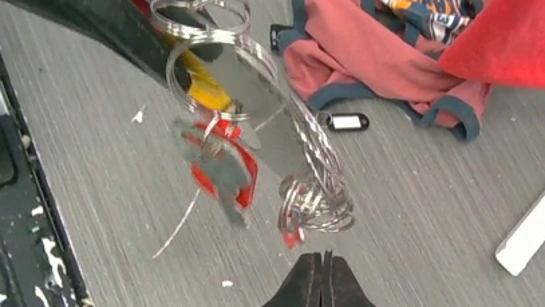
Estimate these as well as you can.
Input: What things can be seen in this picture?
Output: Clothing, coiled silvery wire, a black tag, red and yellow items, a white object
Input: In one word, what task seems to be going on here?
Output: Tidying
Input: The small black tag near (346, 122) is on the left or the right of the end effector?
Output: Right.
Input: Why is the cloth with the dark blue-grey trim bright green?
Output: The cloth with the dark blue-grey trim is actually a pinkish red, not green.
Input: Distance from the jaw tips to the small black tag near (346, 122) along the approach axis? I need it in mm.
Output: About 343 mm.
